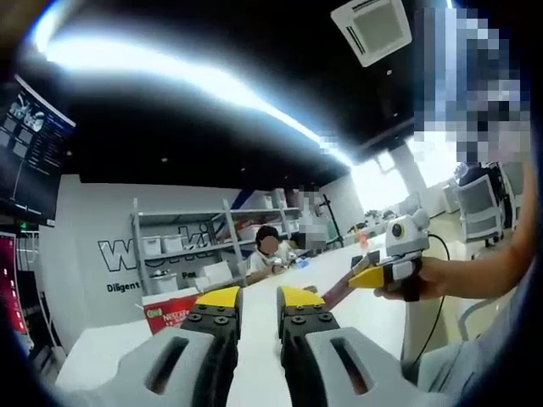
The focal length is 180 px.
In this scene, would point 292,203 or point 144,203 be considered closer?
point 144,203

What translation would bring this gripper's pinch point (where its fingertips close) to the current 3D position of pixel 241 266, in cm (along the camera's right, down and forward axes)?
(-28.3, 66.9, 188.7)

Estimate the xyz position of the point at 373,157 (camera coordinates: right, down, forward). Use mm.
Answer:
(3609, -1610, 5032)

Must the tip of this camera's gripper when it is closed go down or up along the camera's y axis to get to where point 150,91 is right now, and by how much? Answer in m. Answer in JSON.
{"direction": "up", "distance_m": 1.300}

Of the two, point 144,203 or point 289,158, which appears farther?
point 289,158

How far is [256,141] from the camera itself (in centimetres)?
296.6

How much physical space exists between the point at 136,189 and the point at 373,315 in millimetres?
3303

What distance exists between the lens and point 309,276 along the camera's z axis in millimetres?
1092

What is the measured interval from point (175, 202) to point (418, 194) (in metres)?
5.88

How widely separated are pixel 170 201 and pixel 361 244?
298.4 cm

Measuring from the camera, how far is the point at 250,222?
158.35 inches

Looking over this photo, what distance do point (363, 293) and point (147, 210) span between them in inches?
119.91

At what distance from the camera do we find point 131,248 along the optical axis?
6.796ft

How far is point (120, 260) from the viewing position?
1.88 m

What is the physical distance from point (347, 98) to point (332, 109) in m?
0.37

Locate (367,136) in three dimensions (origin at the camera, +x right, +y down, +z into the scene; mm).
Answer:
(2733, -1835, 3968)

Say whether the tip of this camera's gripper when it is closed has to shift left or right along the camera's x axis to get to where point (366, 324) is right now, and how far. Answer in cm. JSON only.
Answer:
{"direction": "right", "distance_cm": 25.0}

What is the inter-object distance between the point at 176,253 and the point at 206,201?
5.223 ft

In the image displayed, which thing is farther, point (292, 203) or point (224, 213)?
point (292, 203)

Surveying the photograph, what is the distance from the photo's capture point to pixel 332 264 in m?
1.22

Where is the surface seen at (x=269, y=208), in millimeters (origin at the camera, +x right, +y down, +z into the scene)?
(79, 57, 3851)

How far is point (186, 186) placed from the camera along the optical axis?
3.25m

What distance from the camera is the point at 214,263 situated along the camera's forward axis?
119.81 inches

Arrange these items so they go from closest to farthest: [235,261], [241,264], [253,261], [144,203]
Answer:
[253,261] → [241,264] → [144,203] → [235,261]

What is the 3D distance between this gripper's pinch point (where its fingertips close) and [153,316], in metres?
0.60

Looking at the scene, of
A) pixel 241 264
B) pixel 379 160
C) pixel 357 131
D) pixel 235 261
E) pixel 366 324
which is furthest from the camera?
pixel 379 160

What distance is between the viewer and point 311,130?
10.361 feet
